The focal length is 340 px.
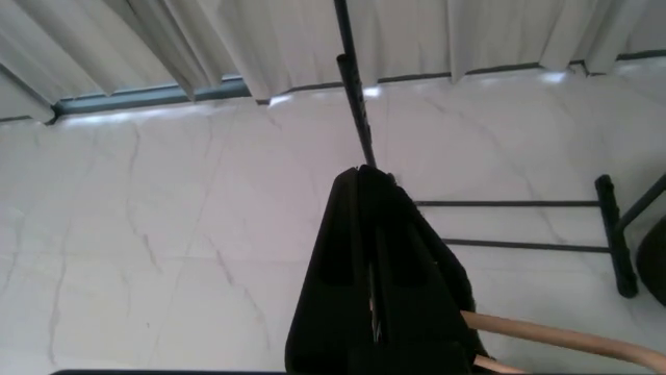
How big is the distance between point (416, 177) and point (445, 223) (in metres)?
0.22

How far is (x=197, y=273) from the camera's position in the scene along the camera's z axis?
52.26 inches

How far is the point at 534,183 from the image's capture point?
121.8 centimetres

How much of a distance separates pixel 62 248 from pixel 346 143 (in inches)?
54.67

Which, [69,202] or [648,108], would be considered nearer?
[648,108]

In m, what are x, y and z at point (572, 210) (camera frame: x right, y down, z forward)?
(0.819, 0.073, 1.138)

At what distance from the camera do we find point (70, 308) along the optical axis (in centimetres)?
135.6

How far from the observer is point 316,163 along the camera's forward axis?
1482 millimetres

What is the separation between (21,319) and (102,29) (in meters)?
1.33

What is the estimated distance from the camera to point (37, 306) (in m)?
1.39

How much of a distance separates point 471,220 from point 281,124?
966mm

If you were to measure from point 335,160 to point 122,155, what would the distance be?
3.844 ft

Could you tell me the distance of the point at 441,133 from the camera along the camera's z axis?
4.655 feet

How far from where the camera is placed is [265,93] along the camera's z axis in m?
1.71

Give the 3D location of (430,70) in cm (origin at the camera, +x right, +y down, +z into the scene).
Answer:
(45.8, -55.2, 156.0)

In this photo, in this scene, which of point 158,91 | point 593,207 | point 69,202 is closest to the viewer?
point 593,207

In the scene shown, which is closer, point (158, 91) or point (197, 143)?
point (197, 143)

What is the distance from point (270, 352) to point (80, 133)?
5.728ft

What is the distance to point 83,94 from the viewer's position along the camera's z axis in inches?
78.84

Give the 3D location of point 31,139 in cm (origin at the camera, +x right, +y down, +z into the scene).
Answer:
(-182.8, -30.8, 203.5)

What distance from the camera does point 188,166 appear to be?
163.4 cm

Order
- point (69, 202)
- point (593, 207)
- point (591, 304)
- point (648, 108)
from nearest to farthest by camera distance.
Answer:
1. point (591, 304)
2. point (593, 207)
3. point (648, 108)
4. point (69, 202)

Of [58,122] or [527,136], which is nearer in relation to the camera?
[527,136]
